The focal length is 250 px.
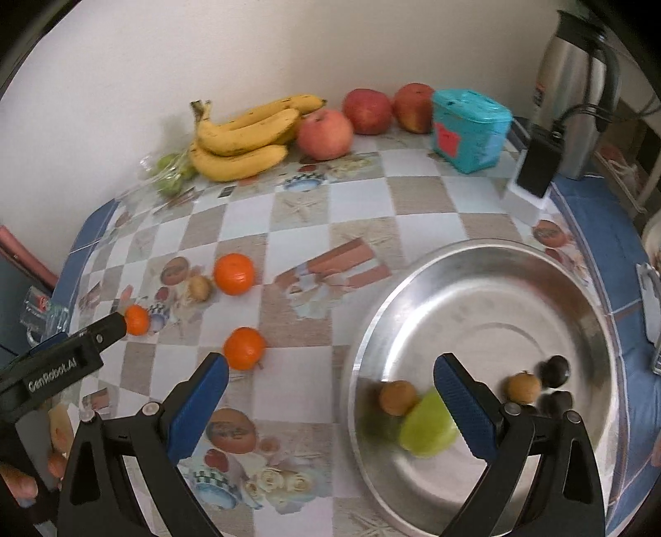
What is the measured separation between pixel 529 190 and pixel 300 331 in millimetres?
270

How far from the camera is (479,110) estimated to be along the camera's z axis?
0.600 ft

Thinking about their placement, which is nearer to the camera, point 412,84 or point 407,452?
point 407,452

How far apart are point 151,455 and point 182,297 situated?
0.243 metres

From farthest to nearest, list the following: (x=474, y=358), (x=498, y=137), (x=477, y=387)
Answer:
(x=498, y=137)
(x=474, y=358)
(x=477, y=387)

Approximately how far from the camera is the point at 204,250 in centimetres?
27.4

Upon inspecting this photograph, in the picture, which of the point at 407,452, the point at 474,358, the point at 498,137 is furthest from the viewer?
the point at 498,137

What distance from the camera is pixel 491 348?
0.545 feet

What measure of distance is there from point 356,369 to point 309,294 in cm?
8.8

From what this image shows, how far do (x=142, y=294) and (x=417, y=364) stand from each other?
13.06 inches

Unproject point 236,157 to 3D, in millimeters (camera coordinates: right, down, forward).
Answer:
(-130, -177, 305)

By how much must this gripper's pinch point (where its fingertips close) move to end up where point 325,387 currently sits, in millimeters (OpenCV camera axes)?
(-4, 42, 53)

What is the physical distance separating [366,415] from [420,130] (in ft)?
1.165

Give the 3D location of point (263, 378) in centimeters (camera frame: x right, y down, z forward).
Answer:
(-5.5, 7.8, 19.4)

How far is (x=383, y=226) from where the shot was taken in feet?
0.777

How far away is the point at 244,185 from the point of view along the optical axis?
318 millimetres

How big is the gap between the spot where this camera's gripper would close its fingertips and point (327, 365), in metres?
0.066

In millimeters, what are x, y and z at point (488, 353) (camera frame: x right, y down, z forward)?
(125, 55, 165)

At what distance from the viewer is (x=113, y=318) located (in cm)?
12.9

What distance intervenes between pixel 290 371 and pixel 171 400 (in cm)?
13.1

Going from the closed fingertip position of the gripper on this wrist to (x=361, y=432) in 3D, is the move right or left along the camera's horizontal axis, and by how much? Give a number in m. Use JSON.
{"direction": "right", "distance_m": 0.019}

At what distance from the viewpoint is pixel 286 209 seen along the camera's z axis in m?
0.273

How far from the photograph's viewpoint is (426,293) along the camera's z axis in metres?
0.184

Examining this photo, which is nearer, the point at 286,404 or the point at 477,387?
the point at 477,387

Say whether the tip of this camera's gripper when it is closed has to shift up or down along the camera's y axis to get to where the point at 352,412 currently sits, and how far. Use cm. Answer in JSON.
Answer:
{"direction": "down", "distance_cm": 4.3}

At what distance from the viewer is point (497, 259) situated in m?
0.174

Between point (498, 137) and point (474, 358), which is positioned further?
point (498, 137)
